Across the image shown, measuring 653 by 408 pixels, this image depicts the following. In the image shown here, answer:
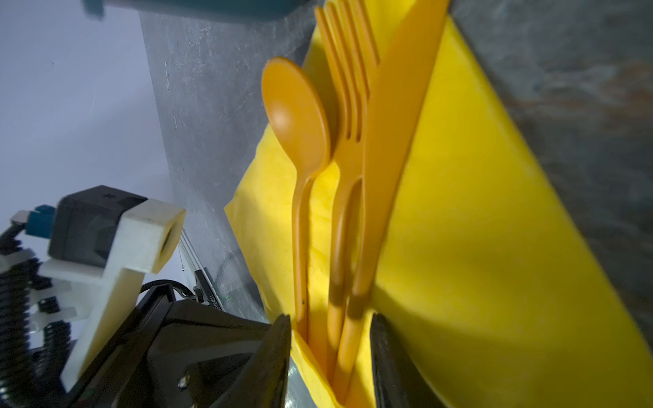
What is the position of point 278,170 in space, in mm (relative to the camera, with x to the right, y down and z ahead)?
(-28, -14, 128)

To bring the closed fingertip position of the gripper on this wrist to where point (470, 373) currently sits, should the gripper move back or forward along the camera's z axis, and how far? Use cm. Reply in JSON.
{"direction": "back", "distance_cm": 2.5}

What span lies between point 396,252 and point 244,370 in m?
0.057

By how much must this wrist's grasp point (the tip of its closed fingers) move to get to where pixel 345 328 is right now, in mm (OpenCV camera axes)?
(8, 4, 7)

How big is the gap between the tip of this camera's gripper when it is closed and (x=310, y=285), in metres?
0.034

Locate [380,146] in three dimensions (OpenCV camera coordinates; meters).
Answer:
(0.015, -0.014, 0.069)

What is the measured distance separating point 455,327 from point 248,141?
0.147 meters

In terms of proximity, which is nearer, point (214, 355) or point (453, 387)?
point (453, 387)

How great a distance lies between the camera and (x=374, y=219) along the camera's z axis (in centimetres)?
7.8

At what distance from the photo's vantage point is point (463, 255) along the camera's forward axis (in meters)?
0.064

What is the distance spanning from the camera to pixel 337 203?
3.52 inches

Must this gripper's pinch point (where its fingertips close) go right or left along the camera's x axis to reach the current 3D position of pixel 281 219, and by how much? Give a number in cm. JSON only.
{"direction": "left", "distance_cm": 2.8}

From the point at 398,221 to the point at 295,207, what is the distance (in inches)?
2.15

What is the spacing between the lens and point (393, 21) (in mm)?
61

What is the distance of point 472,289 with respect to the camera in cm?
6.4

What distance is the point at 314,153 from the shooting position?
0.289 feet

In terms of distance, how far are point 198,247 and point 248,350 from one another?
31.4 centimetres

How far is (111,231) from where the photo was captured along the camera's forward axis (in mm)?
111

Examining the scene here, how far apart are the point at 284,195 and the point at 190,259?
46.8 centimetres

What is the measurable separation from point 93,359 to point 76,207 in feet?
0.250

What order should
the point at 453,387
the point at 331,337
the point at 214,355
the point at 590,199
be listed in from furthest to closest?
the point at 214,355
the point at 331,337
the point at 453,387
the point at 590,199

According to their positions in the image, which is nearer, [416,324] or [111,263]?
[416,324]

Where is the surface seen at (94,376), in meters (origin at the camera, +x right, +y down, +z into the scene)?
(-0.119, 0.085, 0.116)

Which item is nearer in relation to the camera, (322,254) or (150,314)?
(322,254)

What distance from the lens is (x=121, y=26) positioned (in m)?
0.389

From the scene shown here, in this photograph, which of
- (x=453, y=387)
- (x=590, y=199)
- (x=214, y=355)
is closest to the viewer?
(x=590, y=199)

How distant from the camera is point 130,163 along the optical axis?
18.86 inches
